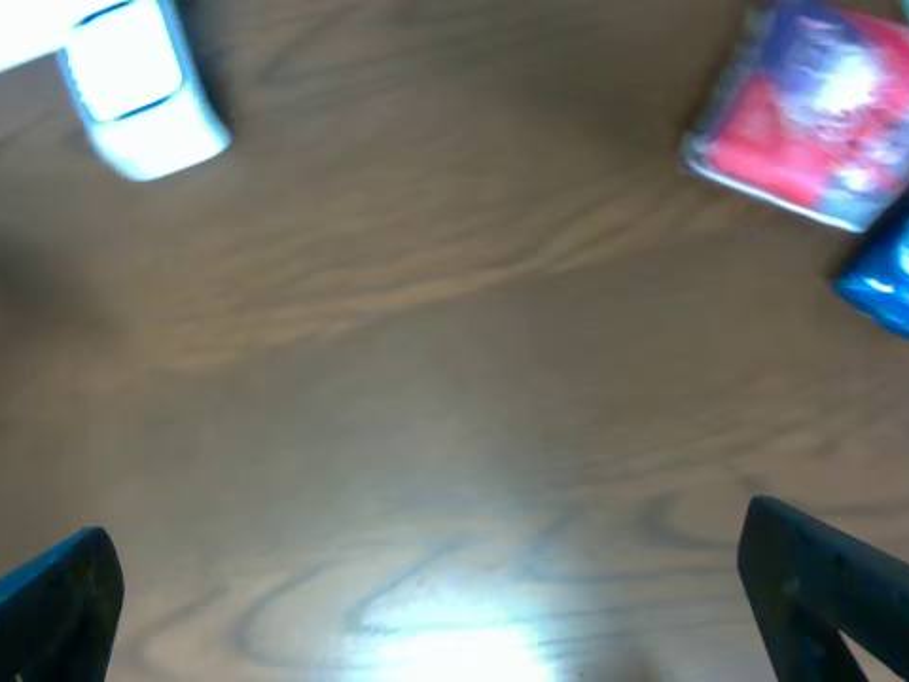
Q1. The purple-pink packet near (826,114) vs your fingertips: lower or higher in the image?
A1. higher

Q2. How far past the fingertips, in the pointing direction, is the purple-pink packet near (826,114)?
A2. 13.9 inches

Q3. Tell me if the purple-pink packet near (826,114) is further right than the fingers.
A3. yes

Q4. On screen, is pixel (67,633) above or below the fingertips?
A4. below

